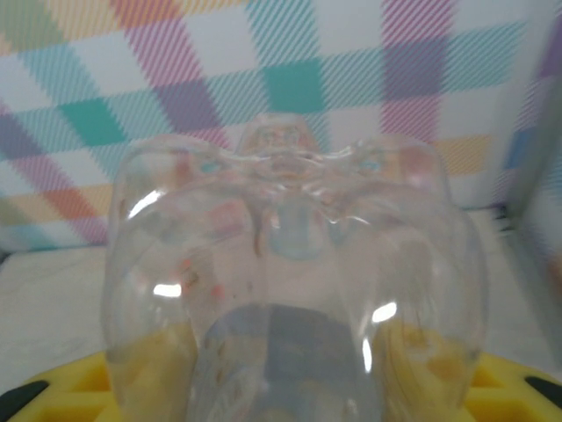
The depth of the spot at (498, 155) minus the depth of the spot at (212, 25) comes out to 13.9 cm.
The camera is separated from the spot at (542, 155) by 55.5 cm.
The range from the camera to the spot at (447, 165) is 62.0 cm.
The spot at (447, 165) lies at a distance from the spot at (498, 155) of about 8.4 cm.
From the lens, the spot at (416, 76) is about 50.2 cm away.
